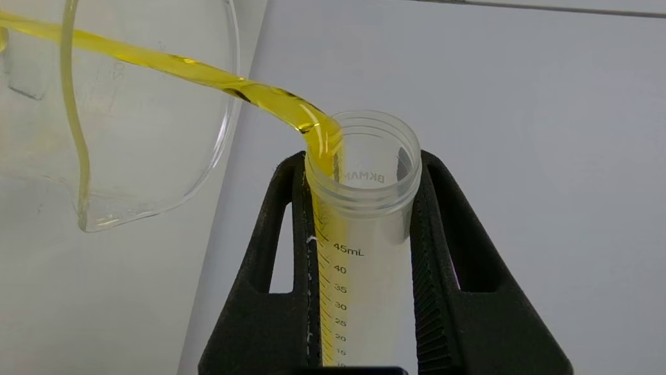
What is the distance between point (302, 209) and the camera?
0.144m

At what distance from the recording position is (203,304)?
1.263 ft

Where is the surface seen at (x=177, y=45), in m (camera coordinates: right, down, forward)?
(-0.108, -0.098, 0.285)

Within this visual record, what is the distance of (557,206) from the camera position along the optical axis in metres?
0.347

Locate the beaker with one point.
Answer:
(104, 94)

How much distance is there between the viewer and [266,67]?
41.4 cm

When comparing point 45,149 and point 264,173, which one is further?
point 264,173

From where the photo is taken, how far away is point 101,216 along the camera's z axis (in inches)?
9.39

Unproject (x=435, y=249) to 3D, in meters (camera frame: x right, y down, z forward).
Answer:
(0.030, 0.018, 0.123)

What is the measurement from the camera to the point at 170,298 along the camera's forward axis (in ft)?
1.078

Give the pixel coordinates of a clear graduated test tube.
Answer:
(360, 229)

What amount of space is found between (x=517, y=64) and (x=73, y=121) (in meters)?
0.347

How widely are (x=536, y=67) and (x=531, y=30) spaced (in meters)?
0.036

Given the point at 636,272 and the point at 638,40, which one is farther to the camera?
the point at 638,40

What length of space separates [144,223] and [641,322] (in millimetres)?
375

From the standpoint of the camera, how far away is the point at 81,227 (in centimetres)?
22.2

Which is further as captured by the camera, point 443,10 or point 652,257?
point 443,10

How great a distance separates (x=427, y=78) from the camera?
1.261ft

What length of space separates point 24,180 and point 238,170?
8.63 inches
